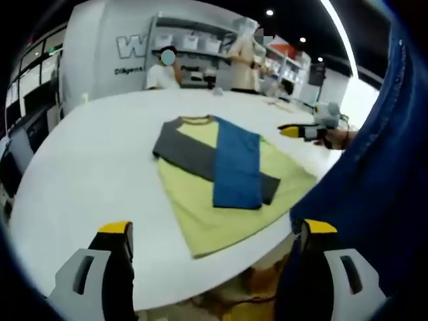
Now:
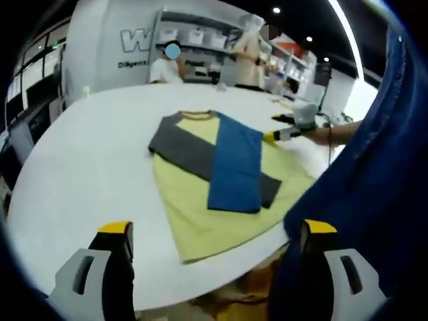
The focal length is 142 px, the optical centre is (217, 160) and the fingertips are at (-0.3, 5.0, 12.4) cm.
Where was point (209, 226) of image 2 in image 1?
[215, 222]
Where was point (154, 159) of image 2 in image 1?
[158, 162]
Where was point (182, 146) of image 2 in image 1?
[184, 149]
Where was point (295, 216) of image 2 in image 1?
[298, 213]
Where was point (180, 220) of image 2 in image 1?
[188, 218]
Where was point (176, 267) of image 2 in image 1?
[185, 262]
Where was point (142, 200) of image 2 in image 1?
[149, 201]
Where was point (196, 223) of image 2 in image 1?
[203, 220]
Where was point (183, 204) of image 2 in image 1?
[190, 204]
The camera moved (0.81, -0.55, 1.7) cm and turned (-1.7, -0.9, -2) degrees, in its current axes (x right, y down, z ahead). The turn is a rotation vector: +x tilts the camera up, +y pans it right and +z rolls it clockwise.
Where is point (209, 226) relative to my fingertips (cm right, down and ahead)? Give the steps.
Match in image 1: (215, 222)
Lens distortion: small
Without the rotation = (215, 222) rotated by (1.7, 0.9, 2) degrees = (215, 217)
Parallax in y = 217 - 226 = -9 px, too small to triangulate
Depth ≈ 18.7 cm
Right of the camera ≈ -1.1 cm
Down from the camera ≈ 9.3 cm
From the fingertips = (right, down, depth) - fingertips = (-1.1, 9.3, 18.7) - (-0.3, 5.0, 12.4) = (-0.8, 4.3, 6.3) cm
If I closed now, would that point be between the fingertips? no
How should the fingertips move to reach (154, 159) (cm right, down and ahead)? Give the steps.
Match in image 1: (158, 162)
Lens distortion: small
Without the rotation = (158, 162) rotated by (1.7, 0.9, 2) degrees = (161, 156)
Parallax in x = 161 - 154 = 7 px, too small to triangulate
Depth ≈ 26.3 cm
Right of the camera ≈ -12.5 cm
Down from the camera ≈ -0.2 cm
From the fingertips = (right, down, depth) - fingertips = (-12.5, -0.2, 26.3) - (-0.3, 5.0, 12.4) = (-12.2, -5.2, 13.9) cm
If I closed now, would that point be between the fingertips? no
